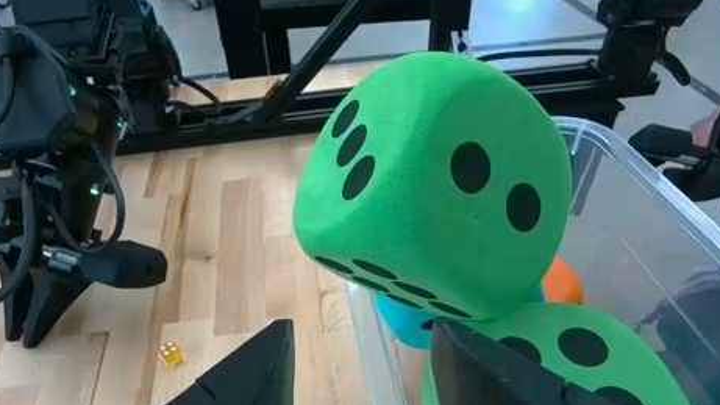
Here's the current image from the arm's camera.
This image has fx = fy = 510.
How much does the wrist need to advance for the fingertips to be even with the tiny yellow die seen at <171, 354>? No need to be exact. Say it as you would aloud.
twenty-five centimetres
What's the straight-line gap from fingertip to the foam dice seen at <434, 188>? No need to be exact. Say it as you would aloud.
seven centimetres
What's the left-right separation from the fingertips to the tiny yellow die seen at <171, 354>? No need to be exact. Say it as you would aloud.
left thirteen centimetres
